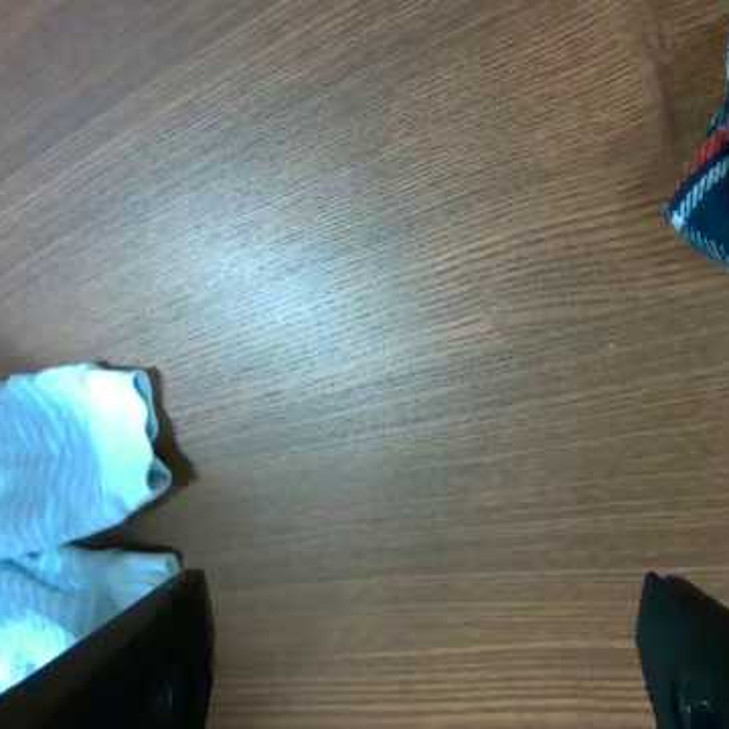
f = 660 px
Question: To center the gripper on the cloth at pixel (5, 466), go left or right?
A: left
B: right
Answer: A: left

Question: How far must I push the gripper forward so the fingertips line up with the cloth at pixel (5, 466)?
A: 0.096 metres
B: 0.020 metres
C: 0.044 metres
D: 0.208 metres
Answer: D: 0.208 metres

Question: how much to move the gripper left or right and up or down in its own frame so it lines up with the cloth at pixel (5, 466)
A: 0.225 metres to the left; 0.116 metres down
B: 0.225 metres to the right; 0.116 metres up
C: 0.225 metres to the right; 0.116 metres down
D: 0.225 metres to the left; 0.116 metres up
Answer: A: 0.225 metres to the left; 0.116 metres down

